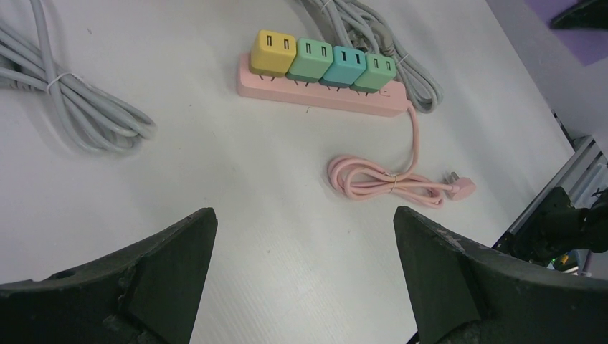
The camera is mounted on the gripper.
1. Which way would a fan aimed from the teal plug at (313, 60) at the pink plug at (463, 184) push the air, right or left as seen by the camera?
right
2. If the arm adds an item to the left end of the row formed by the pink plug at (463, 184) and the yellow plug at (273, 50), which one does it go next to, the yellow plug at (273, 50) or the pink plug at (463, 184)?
the yellow plug
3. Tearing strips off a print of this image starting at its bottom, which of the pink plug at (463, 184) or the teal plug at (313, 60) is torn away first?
the pink plug
